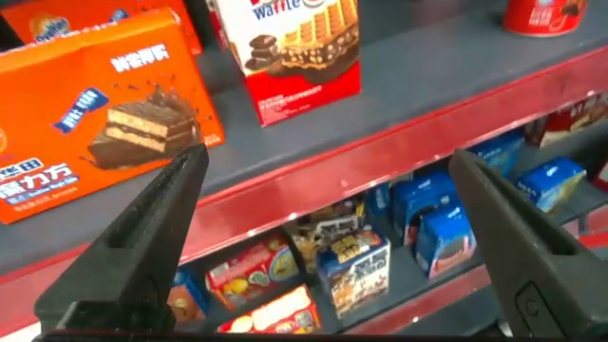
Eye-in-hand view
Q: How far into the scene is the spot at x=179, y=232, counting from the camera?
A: Approximately 98 mm
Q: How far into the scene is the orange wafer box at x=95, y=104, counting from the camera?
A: Approximately 200 mm
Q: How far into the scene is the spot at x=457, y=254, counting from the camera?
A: Approximately 518 mm
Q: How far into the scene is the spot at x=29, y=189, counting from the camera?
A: Approximately 214 mm
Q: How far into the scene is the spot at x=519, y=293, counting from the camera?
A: Approximately 84 mm
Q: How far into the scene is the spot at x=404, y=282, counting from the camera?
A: Approximately 546 mm
